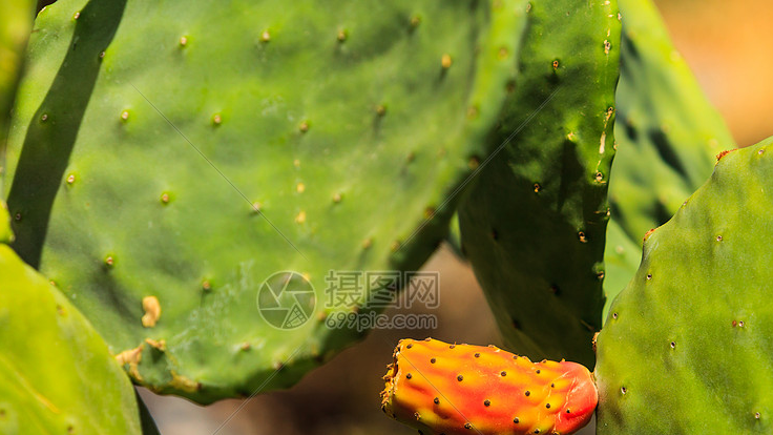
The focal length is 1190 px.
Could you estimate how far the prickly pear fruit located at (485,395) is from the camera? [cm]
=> approximately 40.8 cm
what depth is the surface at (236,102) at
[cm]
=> approximately 44.7 cm
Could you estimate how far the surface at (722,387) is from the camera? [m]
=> approximately 0.378 m
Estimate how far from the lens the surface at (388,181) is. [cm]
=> approximately 41.8 cm
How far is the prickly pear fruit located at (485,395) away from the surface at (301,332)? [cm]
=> approximately 6.8 cm
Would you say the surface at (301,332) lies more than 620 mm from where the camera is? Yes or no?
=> no
